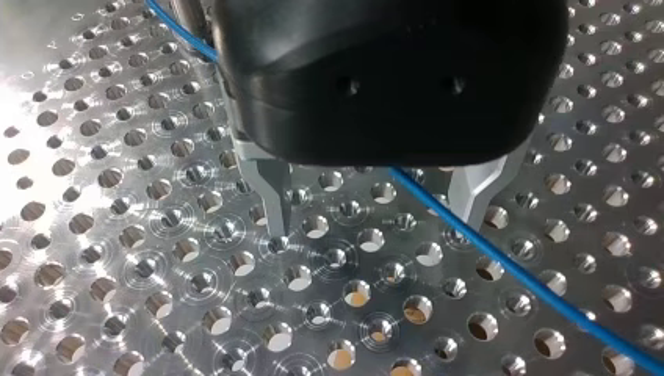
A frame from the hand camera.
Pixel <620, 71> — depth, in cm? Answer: Approximately 20.5 centimetres.
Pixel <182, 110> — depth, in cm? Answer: Approximately 19.8 centimetres.
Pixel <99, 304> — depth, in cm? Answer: Approximately 15.5 centimetres.
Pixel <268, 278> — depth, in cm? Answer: Approximately 15.9 centimetres.
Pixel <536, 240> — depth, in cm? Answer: Approximately 16.4 centimetres.
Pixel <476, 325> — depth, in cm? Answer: Approximately 15.1 centimetres.
